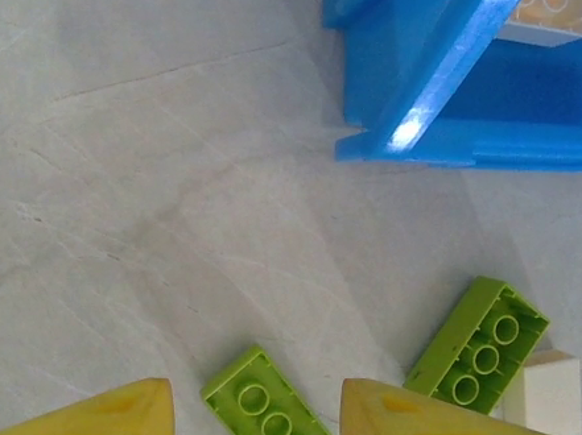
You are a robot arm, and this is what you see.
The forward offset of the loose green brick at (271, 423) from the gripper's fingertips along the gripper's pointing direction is 3 inches.
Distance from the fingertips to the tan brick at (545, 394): 8 inches.
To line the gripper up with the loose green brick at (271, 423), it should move 0 inches right and 4 inches down.
